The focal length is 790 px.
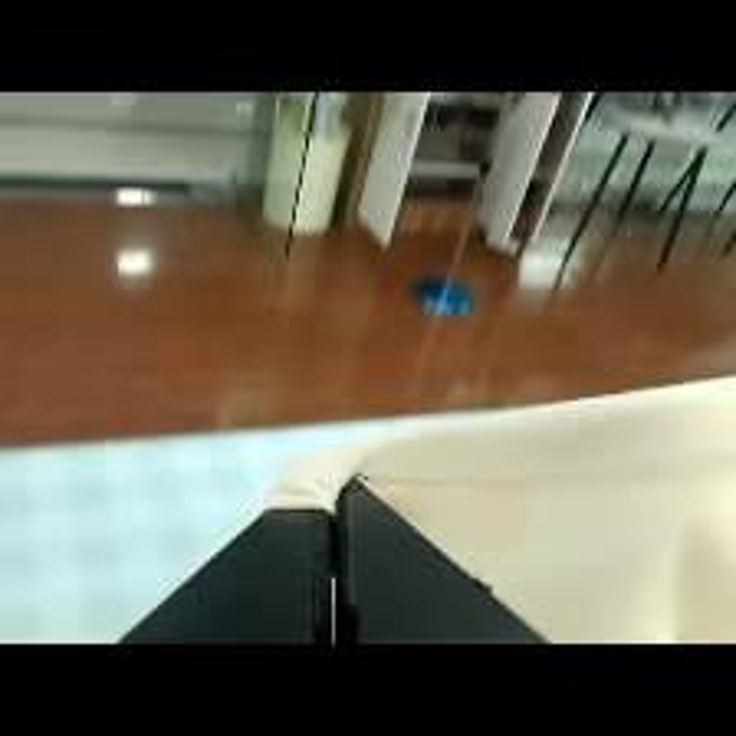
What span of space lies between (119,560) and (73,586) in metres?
0.052

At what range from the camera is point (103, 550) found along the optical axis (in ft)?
2.574

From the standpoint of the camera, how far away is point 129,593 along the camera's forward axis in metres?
0.750

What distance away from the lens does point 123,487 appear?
33.81 inches

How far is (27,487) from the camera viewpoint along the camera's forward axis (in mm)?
831

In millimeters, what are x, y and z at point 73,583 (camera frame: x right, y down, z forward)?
(-254, 192, 746)

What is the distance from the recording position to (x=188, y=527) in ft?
2.732

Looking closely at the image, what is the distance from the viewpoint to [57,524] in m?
0.800

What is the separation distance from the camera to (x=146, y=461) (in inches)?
35.39

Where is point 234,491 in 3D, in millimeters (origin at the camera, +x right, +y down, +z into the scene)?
(-121, 124, 889)

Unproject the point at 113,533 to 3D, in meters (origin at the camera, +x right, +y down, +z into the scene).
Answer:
(-0.234, 0.156, 0.805)

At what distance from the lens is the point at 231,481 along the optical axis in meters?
0.902

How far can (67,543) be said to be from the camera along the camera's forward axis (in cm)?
78.3
